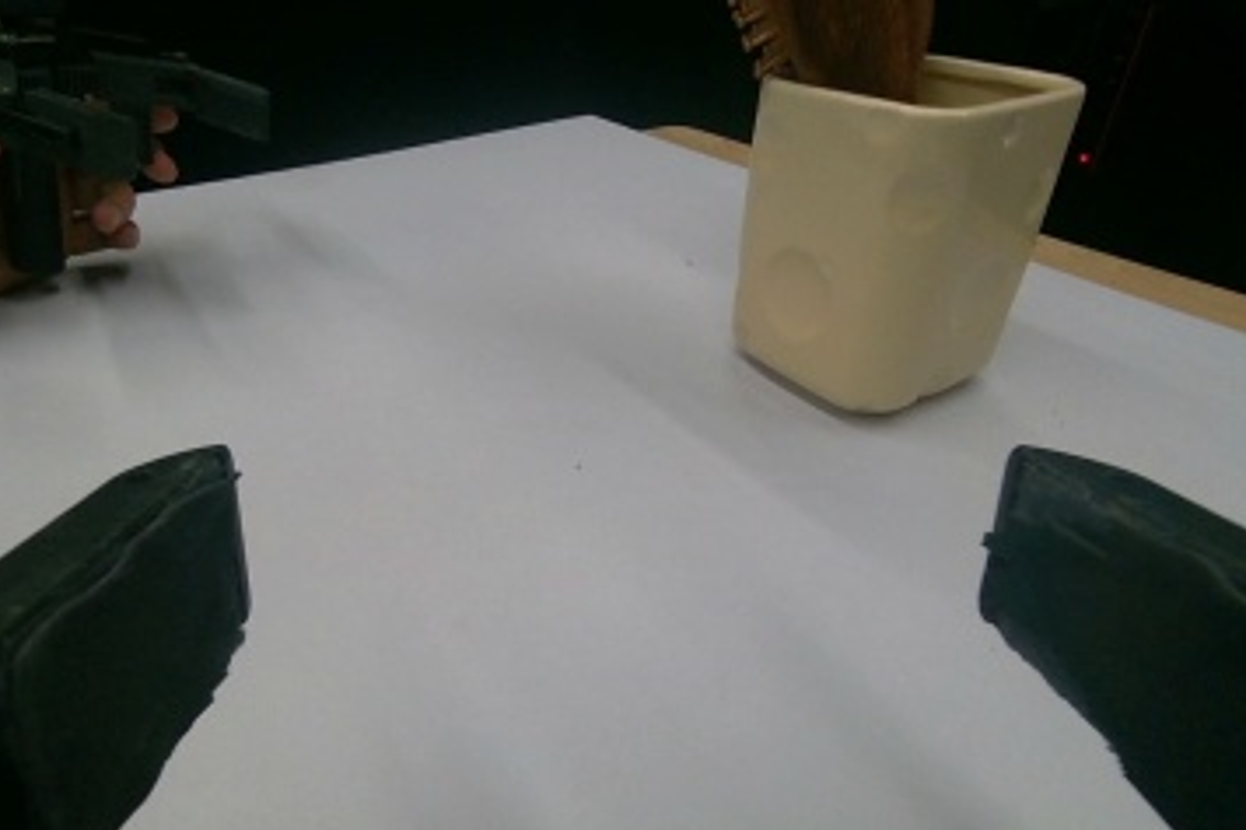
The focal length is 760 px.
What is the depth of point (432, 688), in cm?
19.0
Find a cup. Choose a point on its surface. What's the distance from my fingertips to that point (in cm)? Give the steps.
Where the fingertips would meet: pixel (608, 464), depth ~ 11.2 cm
Cup: pixel (897, 187), depth ~ 22.8 cm
Forward = object depth - fingertip depth = 22.8 - 11.2 = 11.6 cm
Right of the fingertips ~ 9.6 cm
Down from the fingertips ~ -7.6 cm
Distance = sqrt(forward**2 + right**2 + down**2) = sqrt(11.6**2 + 9.6**2 + (-7.6)**2) = 16.9 cm
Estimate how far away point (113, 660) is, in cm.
6.4
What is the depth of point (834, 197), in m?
0.25
